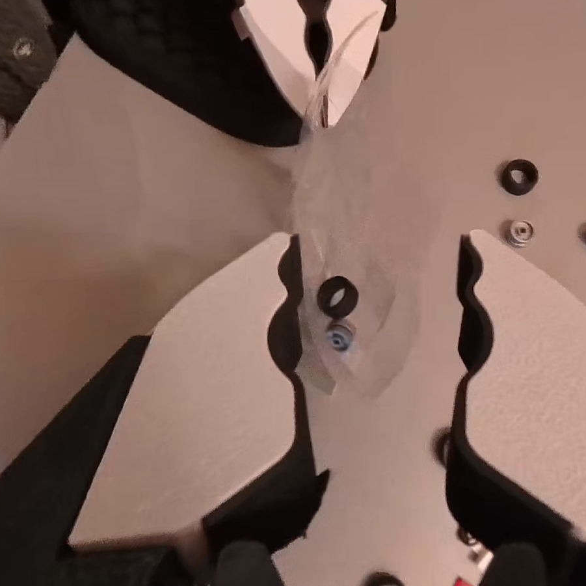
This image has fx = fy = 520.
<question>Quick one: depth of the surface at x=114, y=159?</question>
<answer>Approx. 323 mm</answer>
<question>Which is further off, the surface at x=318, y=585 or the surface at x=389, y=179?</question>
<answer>The surface at x=389, y=179</answer>
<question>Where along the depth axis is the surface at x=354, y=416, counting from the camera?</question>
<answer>Approx. 274 mm</answer>
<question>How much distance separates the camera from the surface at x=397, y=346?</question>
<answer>Approx. 280 mm</answer>
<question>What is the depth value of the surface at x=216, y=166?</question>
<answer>Approx. 318 mm</answer>
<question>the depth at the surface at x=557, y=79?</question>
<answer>Approx. 317 mm</answer>
